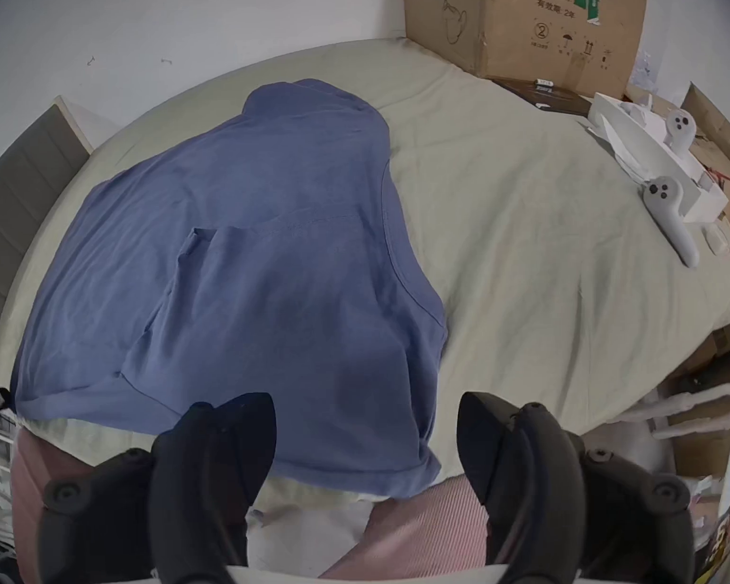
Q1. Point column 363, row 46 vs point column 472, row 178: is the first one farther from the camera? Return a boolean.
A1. true

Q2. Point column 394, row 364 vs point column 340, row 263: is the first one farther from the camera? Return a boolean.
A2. false

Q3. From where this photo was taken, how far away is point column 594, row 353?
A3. 147 mm

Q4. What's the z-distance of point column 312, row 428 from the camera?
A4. 164 mm

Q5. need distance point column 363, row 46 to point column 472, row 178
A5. 767 mm

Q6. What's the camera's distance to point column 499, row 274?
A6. 186 mm

